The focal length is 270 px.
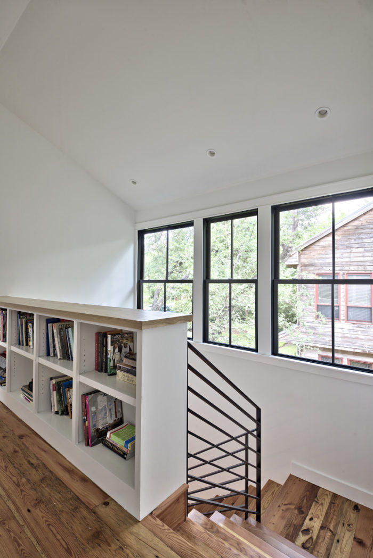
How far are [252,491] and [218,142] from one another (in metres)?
3.52

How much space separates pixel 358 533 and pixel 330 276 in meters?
1.92

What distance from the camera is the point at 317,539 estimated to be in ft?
6.11

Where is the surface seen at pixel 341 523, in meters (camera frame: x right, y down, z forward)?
(1.15, 1.81, 2.01)

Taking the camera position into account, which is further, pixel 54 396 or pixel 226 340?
pixel 226 340

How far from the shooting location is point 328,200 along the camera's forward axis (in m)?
2.56

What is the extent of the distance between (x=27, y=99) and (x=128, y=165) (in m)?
1.17

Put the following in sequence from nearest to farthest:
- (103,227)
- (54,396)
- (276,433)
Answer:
(54,396)
(276,433)
(103,227)

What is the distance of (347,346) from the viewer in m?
2.41

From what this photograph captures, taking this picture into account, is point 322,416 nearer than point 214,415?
Yes

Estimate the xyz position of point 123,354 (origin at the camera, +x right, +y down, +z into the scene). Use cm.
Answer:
(-36, 43, 155)

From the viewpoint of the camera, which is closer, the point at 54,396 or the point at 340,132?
the point at 54,396

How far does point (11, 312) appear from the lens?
232cm

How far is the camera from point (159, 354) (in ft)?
4.07

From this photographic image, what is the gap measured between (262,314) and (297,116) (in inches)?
71.2

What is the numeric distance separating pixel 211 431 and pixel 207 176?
2.98 metres

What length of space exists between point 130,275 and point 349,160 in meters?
3.15

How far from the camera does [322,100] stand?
204 cm

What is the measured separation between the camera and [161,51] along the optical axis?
6.71 ft

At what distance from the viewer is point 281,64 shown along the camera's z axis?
74.7 inches

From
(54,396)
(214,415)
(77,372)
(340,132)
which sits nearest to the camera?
(77,372)

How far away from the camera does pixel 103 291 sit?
3.91 metres

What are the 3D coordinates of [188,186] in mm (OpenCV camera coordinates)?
(30, -1154, 3404)
